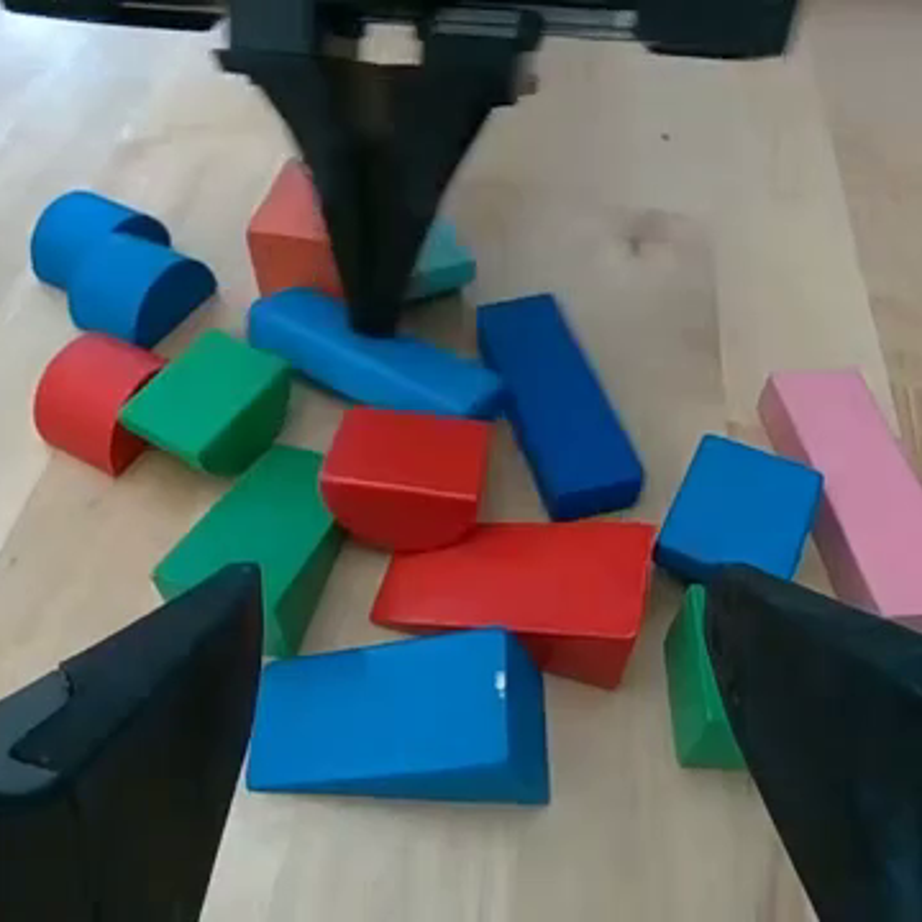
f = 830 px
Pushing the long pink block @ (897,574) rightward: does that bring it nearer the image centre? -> no
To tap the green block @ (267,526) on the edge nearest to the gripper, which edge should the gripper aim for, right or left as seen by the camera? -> right
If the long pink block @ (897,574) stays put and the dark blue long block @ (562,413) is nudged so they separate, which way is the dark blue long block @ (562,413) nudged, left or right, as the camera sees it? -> left
